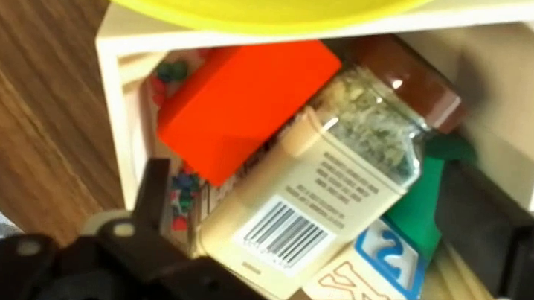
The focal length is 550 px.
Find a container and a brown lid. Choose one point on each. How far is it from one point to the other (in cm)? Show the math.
Container: at (339, 169), depth ≈ 17.8 cm
Brown lid: at (389, 59), depth ≈ 17.3 cm
Difference across the image ≈ 3.8 cm
Depth difference = 17.8 - 17.3 = 0.5 cm
Distance = √(difference across the image² + depth difference²) = √(3.8² + 0.5²) = 3.8 cm
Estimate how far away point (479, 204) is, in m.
0.137
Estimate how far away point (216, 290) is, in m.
0.091
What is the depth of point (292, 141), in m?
0.179
